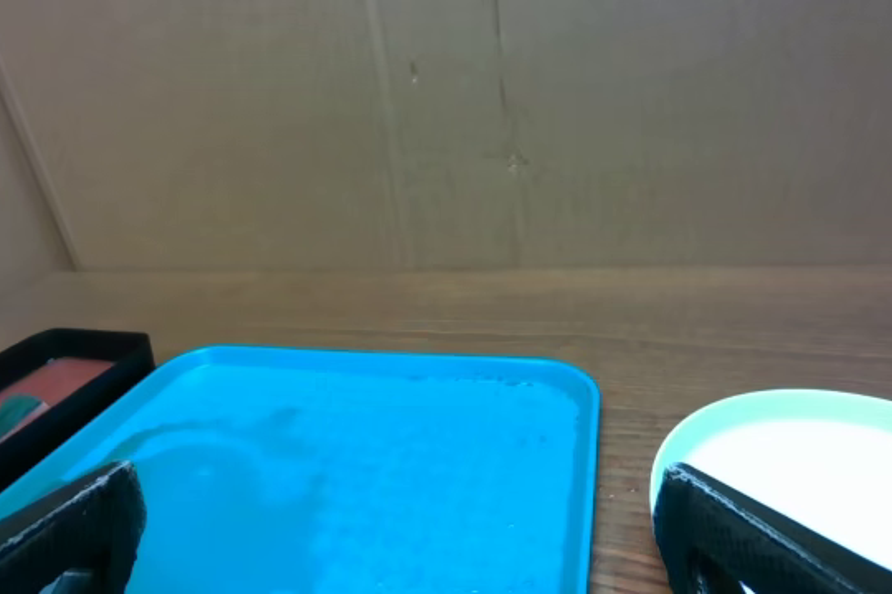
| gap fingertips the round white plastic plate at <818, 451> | 32.2 cm |
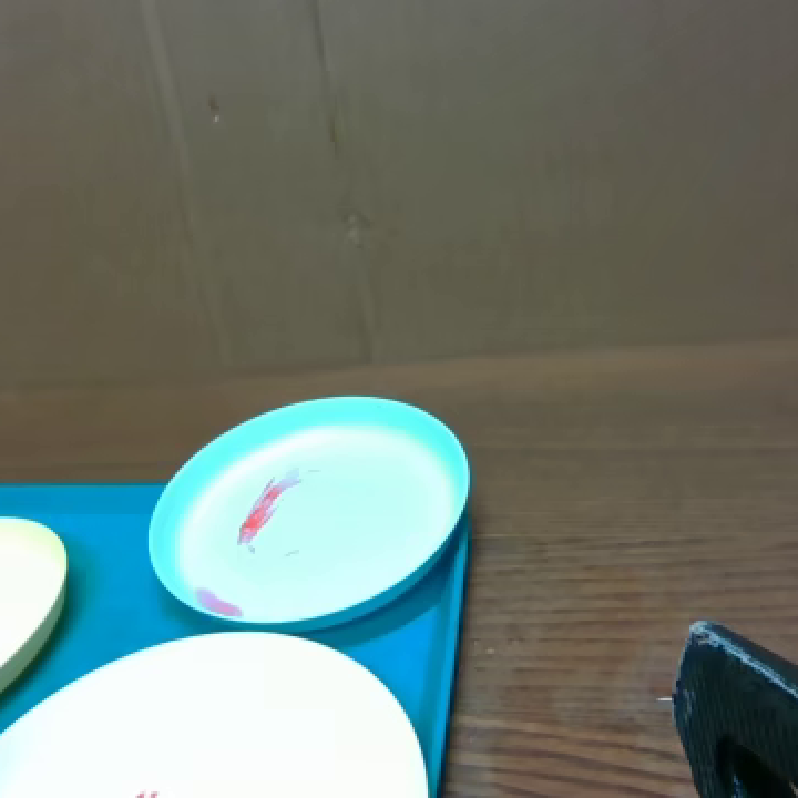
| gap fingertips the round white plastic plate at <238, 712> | 23.8 cm |
